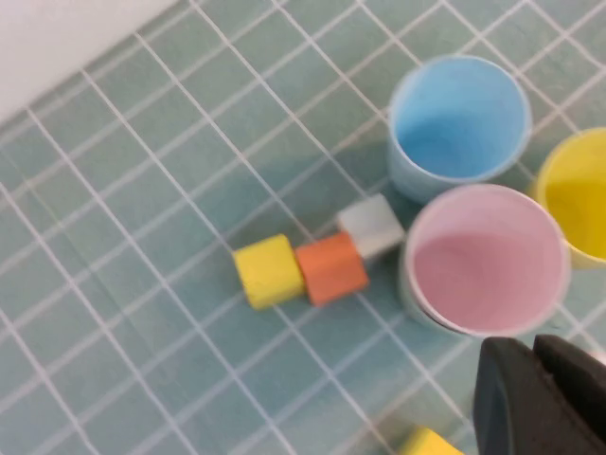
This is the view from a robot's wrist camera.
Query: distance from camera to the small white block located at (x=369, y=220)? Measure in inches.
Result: It's about 14.8 inches away.
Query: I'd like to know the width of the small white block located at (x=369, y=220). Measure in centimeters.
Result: I'd estimate 3.2 centimeters.
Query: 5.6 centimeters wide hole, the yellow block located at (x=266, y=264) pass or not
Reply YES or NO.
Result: YES.
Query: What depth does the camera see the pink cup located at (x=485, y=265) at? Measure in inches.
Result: Depth: 14.4 inches.
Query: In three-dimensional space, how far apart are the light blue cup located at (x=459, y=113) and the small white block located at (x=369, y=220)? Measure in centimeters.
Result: Somewhere around 9.5 centimeters.
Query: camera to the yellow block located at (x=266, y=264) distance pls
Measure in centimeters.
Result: Close to 36.1 centimeters.
